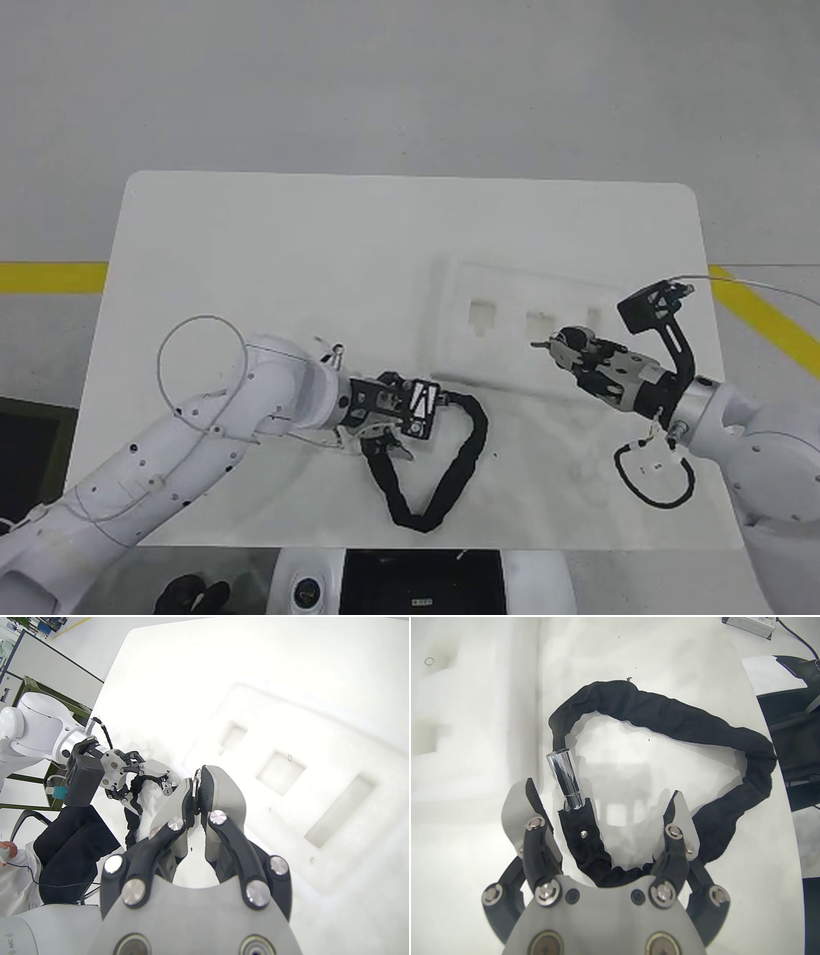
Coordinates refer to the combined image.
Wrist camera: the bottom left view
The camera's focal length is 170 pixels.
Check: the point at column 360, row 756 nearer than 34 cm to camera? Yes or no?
yes
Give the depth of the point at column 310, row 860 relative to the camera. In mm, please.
215 mm
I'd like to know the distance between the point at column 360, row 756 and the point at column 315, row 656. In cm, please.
17.5 cm
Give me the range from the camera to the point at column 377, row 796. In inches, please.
7.4 in
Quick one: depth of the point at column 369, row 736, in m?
0.197 m
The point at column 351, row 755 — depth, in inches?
8.1 in
